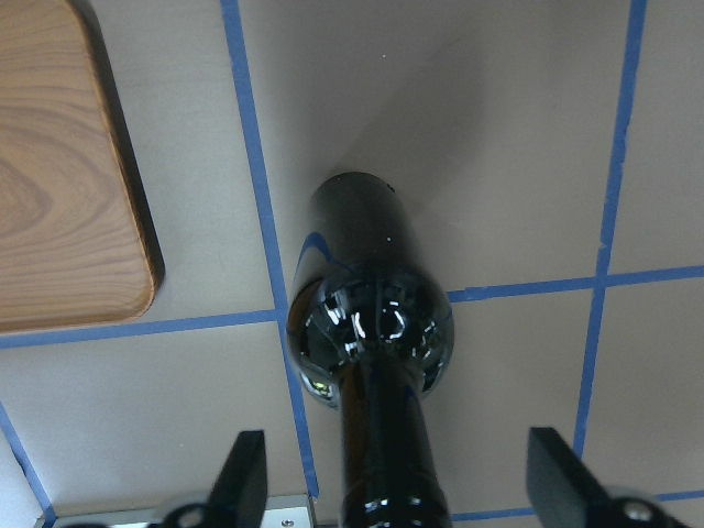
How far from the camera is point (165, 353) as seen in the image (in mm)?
396

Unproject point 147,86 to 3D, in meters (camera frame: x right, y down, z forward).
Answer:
(-0.127, -0.110, 0.313)

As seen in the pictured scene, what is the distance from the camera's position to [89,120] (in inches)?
12.50

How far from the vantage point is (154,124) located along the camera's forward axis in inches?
12.69

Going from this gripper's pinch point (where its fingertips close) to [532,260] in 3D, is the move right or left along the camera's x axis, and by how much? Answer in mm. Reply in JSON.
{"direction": "right", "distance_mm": 118}

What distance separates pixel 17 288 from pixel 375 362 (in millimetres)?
311

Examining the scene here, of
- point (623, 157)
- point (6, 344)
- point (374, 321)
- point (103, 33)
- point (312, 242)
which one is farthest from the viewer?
point (6, 344)

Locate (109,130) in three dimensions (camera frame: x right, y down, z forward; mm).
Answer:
(-153, -85, 318)

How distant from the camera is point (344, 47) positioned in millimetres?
308

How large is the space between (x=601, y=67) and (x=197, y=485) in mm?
458

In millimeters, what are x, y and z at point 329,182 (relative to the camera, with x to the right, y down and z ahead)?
(-17, -56, 338)

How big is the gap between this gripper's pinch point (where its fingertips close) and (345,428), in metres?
0.02

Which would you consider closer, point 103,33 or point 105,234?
point 103,33

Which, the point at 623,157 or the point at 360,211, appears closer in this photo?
the point at 360,211

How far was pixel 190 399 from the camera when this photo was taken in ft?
1.37

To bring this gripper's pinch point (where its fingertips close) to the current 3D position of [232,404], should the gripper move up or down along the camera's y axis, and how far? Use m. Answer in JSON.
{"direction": "down", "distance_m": 0.056}

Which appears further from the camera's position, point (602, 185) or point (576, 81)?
point (602, 185)

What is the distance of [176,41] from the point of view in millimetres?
303

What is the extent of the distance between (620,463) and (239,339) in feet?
1.20

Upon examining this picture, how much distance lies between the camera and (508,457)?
459mm

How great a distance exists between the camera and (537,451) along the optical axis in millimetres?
140

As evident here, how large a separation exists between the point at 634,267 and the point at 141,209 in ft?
1.17

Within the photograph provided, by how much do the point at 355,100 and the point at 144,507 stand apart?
15.95 inches

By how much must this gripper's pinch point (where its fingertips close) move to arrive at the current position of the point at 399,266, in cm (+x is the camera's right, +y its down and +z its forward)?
(0.6, -5.7, 4.8)

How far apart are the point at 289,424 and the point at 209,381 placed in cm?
7.7

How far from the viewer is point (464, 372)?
41.6 centimetres

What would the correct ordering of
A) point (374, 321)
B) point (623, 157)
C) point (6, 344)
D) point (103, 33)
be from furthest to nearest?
point (6, 344), point (623, 157), point (103, 33), point (374, 321)
